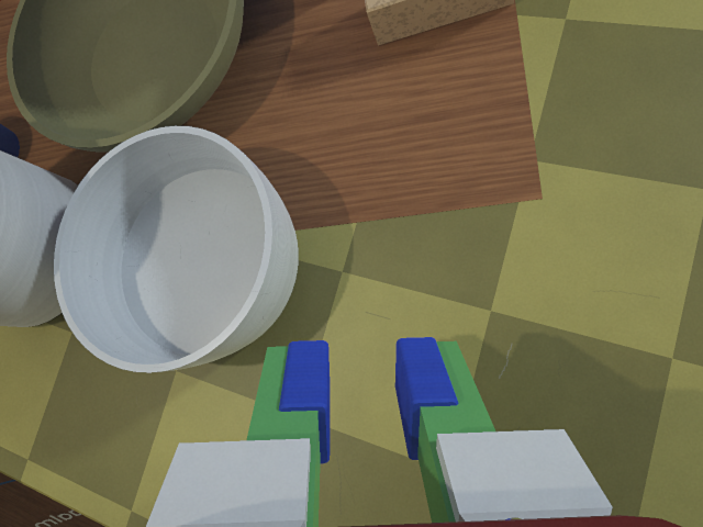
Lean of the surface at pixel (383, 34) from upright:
0°
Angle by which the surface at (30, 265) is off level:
90°
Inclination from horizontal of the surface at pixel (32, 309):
90°
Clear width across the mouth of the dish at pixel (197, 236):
8.5 cm
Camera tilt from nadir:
18°
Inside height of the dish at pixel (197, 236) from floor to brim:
2.9 cm
